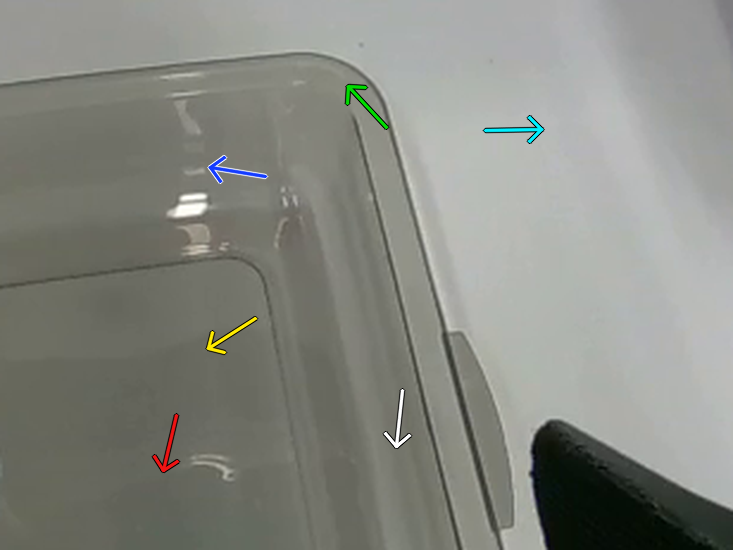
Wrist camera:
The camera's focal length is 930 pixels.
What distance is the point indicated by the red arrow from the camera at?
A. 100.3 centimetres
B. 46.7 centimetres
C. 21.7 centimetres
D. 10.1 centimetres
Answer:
B. 46.7 centimetres
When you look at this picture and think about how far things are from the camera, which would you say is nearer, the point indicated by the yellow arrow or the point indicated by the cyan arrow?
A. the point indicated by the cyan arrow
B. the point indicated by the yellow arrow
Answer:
B. the point indicated by the yellow arrow
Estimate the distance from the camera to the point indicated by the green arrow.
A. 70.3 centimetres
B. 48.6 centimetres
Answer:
B. 48.6 centimetres
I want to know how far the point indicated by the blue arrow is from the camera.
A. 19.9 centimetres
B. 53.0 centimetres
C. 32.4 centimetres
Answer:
B. 53.0 centimetres
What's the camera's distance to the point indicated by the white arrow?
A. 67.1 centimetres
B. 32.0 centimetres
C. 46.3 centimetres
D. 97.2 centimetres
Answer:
C. 46.3 centimetres
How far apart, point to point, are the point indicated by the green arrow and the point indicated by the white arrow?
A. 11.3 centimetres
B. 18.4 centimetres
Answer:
B. 18.4 centimetres
